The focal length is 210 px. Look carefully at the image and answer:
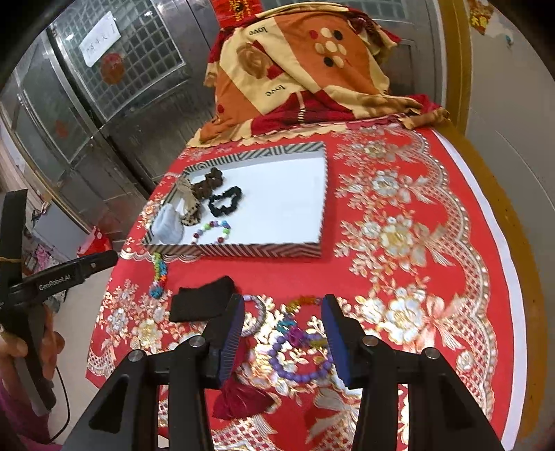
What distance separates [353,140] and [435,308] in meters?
0.37

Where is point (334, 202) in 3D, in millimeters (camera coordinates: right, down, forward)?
(86, -69, 323)

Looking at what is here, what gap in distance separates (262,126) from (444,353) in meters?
0.60

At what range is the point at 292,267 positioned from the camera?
279mm

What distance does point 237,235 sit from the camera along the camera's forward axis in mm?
334

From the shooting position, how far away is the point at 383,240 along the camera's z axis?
263mm

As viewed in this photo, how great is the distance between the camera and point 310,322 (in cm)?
23.3

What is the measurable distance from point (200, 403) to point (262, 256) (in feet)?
0.82

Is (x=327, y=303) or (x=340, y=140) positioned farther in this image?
(x=340, y=140)

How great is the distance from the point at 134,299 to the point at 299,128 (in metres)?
0.54

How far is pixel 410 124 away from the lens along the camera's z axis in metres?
0.38

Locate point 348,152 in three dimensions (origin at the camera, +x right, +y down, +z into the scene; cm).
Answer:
(13.8, -18.9, 38.7)

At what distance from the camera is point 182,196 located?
449 millimetres

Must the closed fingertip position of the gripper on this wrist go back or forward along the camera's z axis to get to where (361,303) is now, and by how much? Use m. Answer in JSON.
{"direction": "forward", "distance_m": 0.098}

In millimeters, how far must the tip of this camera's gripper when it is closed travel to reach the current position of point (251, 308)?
145

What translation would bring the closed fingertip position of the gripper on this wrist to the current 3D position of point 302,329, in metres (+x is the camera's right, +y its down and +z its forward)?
(0.025, 0.058, 0.102)

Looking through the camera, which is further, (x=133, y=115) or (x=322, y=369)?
(x=133, y=115)

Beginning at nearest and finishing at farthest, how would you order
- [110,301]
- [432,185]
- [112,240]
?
[432,185]
[110,301]
[112,240]

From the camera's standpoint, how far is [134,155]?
0.98m

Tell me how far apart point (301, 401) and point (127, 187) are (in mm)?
1487

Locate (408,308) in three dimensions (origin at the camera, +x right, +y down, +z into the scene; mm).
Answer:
(146, 71, 206)

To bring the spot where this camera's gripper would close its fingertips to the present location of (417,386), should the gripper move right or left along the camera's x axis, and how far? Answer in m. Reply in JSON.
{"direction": "right", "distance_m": 0.050}

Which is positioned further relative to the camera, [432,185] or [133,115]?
[133,115]

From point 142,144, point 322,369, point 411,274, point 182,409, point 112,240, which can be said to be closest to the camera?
point 182,409

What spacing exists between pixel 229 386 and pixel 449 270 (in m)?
0.30

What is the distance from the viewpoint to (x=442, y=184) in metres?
0.28

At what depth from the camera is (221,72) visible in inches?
19.17
